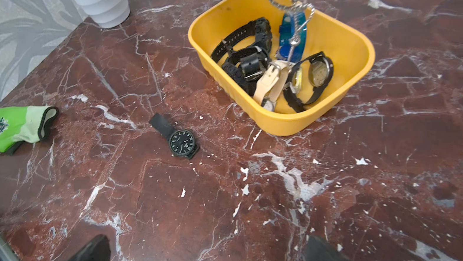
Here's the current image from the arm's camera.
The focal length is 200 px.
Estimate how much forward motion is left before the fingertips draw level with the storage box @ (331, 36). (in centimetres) Approx. 24.2 cm.
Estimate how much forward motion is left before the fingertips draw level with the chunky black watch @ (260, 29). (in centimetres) Approx. 28.2 cm.
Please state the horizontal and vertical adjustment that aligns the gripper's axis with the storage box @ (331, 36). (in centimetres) You'd move 17.3 cm to the right and 7.2 cm up.
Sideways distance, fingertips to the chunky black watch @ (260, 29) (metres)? From here, 0.082 m to the right.
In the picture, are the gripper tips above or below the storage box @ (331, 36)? The gripper tips appear below the storage box @ (331, 36) in the picture.
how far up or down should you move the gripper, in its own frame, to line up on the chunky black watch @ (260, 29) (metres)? Go 0.079 m up.
